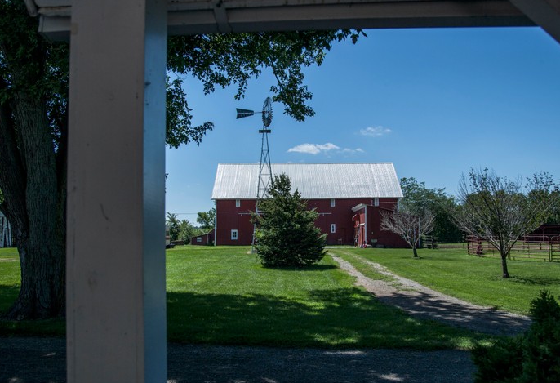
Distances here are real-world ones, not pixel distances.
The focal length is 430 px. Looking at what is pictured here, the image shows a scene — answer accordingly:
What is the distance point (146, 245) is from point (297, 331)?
6171 millimetres

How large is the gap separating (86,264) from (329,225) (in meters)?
43.4

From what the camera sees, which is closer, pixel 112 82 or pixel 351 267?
pixel 112 82

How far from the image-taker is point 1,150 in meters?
7.90

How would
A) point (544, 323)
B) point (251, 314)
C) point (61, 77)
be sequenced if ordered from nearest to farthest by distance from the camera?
point (544, 323) < point (61, 77) < point (251, 314)

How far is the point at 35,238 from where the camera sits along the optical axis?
26.4ft

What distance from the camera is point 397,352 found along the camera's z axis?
6005mm

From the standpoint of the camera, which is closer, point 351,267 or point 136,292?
point 136,292

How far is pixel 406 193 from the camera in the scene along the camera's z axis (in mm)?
75906

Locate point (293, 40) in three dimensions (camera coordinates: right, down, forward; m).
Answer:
(0.20, -2.25, 6.42)

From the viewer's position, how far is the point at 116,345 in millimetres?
1447

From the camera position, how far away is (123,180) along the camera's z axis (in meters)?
1.50

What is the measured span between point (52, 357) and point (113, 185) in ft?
17.3

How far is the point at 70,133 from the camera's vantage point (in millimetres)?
1534

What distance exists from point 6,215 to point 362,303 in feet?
25.7

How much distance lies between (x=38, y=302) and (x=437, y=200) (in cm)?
6905

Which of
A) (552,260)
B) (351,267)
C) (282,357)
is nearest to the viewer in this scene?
(282,357)

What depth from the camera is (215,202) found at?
45.4 m

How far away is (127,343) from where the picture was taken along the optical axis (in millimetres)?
1445

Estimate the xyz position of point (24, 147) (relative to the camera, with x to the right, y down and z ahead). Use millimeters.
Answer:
(-4691, -806, 7959)

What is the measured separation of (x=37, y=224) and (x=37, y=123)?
1851 mm

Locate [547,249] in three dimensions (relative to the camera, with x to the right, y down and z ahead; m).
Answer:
(19.31, 4.19, 30.29)

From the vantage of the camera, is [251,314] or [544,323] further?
[251,314]
